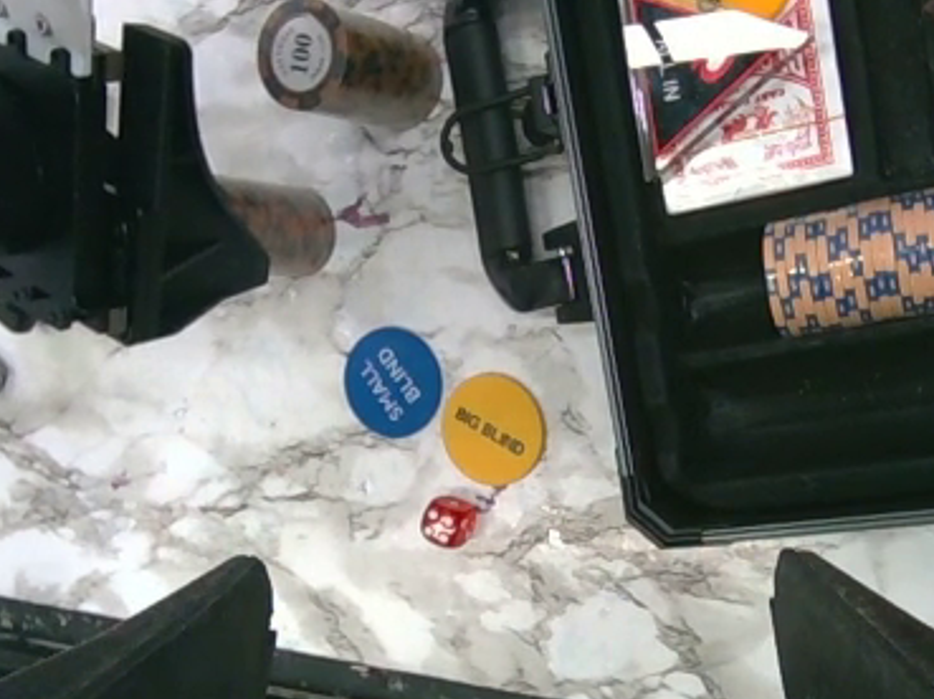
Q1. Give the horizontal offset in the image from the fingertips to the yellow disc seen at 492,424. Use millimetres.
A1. It's 22 mm to the left.

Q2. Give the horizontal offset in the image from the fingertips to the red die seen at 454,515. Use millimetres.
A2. It's 38 mm to the left.

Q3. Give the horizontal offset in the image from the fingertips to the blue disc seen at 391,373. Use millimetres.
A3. It's 67 mm to the left.

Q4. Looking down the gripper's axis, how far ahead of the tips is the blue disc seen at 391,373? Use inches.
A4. Roughly 8.9 in ahead of the tips.

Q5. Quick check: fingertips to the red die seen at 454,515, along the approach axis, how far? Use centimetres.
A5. 17.0 cm along the approach axis.

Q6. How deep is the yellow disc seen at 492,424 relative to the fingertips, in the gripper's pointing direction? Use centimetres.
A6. About 19.8 cm, forward only.

